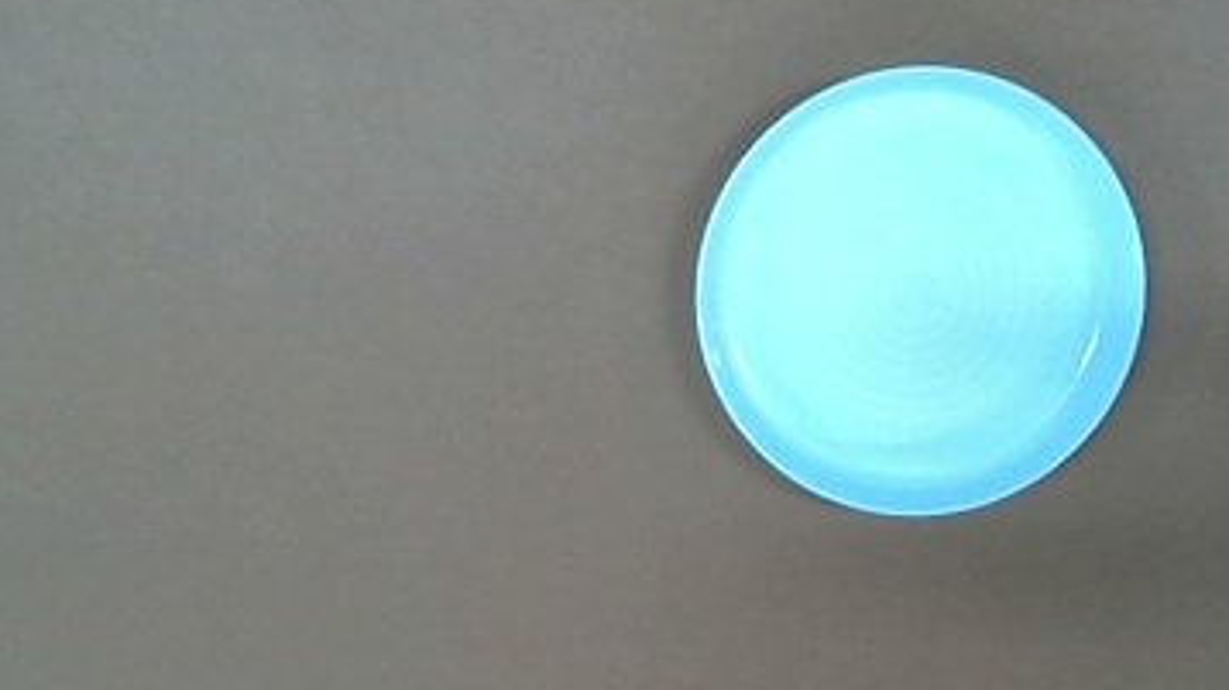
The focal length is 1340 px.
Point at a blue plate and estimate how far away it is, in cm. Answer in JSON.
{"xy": [921, 272], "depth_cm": 56.5}
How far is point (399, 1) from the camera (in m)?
0.55
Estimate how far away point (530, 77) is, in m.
0.55
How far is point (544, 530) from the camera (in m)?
0.59
